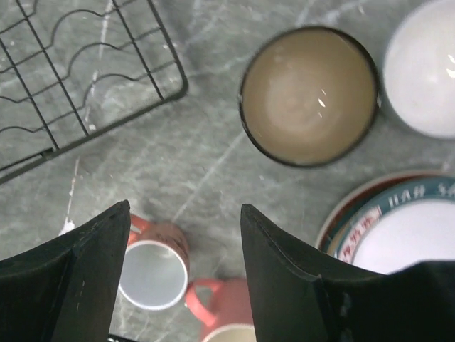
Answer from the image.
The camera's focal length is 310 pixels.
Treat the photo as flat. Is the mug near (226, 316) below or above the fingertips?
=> below
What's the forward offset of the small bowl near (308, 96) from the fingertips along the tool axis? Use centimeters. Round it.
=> 19 cm
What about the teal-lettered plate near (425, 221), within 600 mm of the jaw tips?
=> yep
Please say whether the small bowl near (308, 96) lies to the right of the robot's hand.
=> yep
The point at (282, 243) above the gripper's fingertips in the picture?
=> nope
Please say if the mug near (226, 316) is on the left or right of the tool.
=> right
